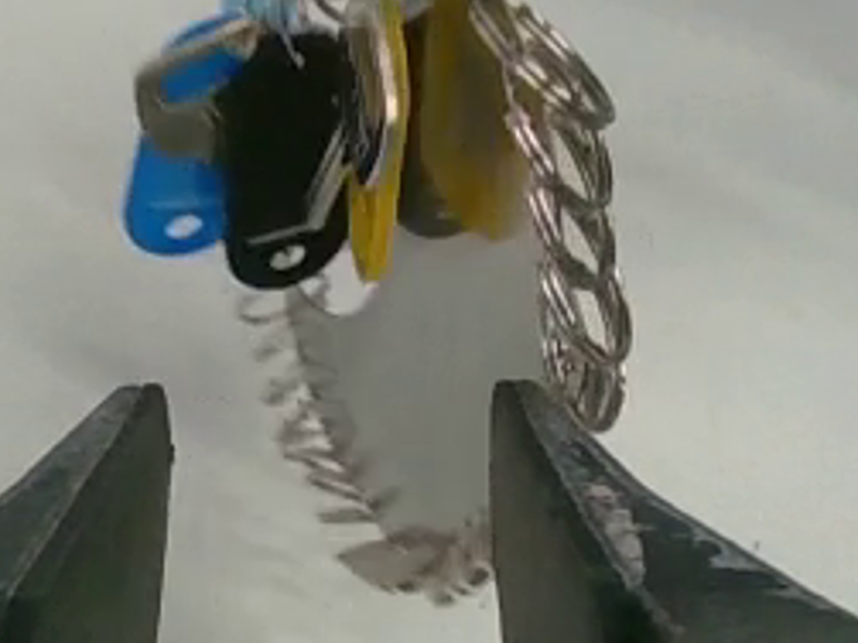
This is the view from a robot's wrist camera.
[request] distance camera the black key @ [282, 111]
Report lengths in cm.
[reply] 18.0cm
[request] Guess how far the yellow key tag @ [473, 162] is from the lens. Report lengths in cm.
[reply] 16.8cm
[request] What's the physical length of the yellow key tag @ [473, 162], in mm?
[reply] 30mm
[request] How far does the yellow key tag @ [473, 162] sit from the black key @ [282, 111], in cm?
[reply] 2.8cm
